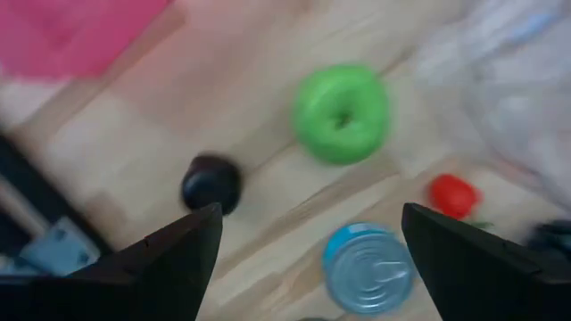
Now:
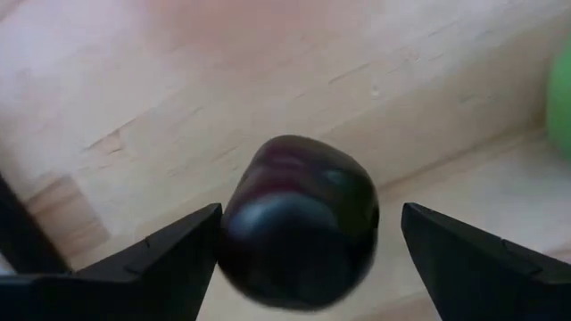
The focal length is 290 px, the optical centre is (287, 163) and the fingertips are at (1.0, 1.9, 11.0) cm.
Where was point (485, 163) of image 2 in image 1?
[287, 156]
